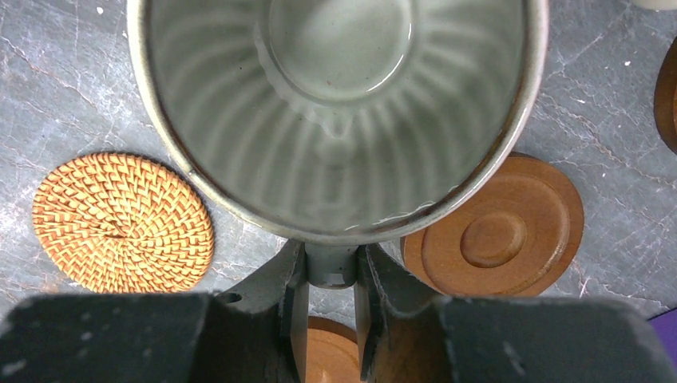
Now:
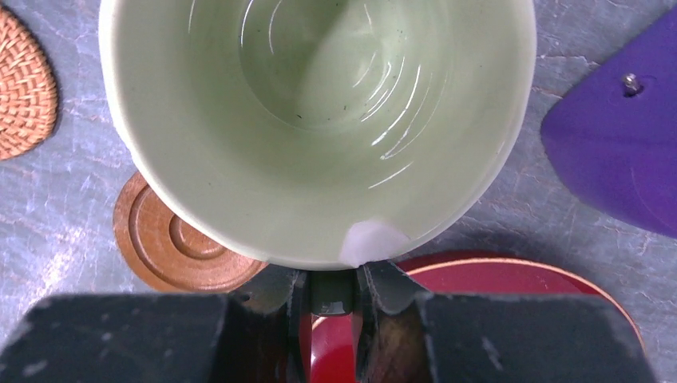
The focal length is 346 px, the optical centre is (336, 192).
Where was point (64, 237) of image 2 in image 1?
hidden
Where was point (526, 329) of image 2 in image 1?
on the gripper
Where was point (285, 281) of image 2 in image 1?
on the gripper
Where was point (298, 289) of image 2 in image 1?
on the gripper
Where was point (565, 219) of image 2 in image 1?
out of view
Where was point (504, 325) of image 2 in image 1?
on the gripper
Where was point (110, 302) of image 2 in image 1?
on the gripper
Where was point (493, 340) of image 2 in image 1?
on the gripper
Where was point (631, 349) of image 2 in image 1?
on the gripper
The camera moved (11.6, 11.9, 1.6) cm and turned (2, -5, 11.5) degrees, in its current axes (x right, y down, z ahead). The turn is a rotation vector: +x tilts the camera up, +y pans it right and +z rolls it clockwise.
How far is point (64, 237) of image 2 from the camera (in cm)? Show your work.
In image 1: hidden, so can't triangulate
Depth: about 23.4 cm
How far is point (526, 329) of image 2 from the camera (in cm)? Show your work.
In image 1: it moves with the camera, so can't triangulate
Depth: about 3.2 cm
